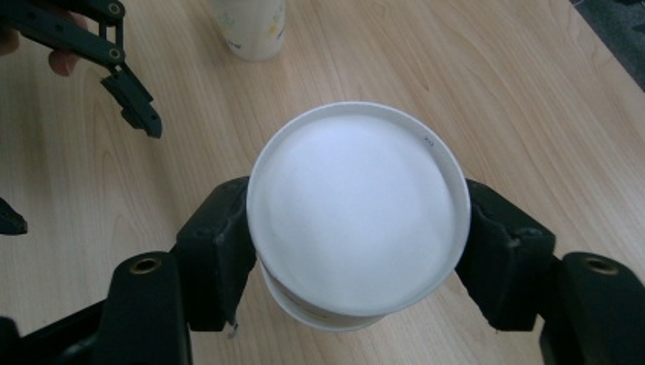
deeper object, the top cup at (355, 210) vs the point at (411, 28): the point at (411, 28)
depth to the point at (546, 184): 273 millimetres
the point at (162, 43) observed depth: 311 millimetres
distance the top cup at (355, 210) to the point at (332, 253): 12 millimetres
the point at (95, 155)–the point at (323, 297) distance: 277 millimetres
